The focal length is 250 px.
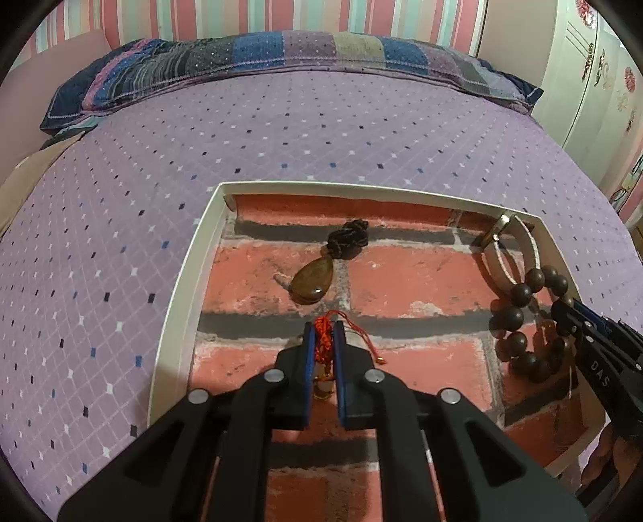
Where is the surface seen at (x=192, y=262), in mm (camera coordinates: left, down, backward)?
(84, -1, -145)

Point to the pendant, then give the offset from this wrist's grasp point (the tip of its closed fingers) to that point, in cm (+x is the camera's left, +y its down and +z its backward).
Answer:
(313, 281), offset (0.5, -2.3, -3.3)

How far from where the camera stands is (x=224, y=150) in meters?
0.277

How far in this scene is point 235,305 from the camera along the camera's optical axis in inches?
6.22

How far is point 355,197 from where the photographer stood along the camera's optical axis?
0.195 meters

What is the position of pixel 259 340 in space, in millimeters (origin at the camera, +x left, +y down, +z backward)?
(39, 48, -146)

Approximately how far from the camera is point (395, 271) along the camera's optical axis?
182mm

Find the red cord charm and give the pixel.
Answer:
[323, 341]

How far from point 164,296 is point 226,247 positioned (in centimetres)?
6.4

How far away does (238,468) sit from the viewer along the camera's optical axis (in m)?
0.037

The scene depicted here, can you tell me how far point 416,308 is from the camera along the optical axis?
0.539 feet

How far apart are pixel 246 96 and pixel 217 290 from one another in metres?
0.471

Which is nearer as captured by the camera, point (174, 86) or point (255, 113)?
point (255, 113)

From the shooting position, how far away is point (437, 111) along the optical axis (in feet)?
1.416

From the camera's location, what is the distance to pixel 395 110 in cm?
39.5

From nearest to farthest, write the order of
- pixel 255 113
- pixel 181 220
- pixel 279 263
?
pixel 279 263, pixel 181 220, pixel 255 113

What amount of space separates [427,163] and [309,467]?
332mm

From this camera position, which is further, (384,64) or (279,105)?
(384,64)
